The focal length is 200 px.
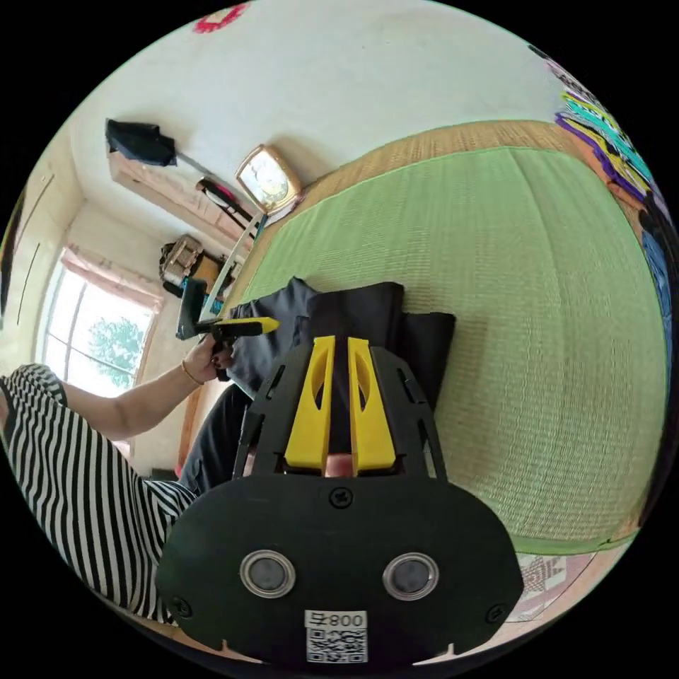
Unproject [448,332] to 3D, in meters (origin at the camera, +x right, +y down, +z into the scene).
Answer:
(0.124, -0.015, 0.216)

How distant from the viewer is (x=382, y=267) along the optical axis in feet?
1.111

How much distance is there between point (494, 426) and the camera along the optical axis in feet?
0.529

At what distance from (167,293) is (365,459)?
128.97 inches

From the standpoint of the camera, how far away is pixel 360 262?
0.381 meters

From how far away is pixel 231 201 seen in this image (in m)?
0.979

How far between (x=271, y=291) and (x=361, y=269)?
13.89 inches

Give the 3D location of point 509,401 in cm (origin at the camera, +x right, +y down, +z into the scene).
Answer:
(17.4, 5.9, 16.0)

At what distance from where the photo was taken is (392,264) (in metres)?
0.327

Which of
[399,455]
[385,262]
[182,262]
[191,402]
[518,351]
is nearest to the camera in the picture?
[399,455]

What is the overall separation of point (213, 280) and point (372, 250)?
2.402 metres

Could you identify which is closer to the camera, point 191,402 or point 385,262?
point 385,262

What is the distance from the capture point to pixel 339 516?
4.0 centimetres

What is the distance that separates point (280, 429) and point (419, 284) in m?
0.281

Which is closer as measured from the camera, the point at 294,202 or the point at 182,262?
the point at 294,202

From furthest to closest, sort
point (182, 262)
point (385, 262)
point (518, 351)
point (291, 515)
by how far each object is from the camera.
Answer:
point (182, 262) → point (385, 262) → point (518, 351) → point (291, 515)

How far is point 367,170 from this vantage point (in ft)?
1.714

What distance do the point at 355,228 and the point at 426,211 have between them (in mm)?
179

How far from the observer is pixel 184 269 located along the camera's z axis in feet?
5.548

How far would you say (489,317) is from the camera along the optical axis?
0.202 m

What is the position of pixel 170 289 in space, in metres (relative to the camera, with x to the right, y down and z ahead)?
(-2.300, -0.727, 1.986)

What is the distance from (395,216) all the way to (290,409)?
435 millimetres

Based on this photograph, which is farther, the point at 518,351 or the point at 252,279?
the point at 252,279
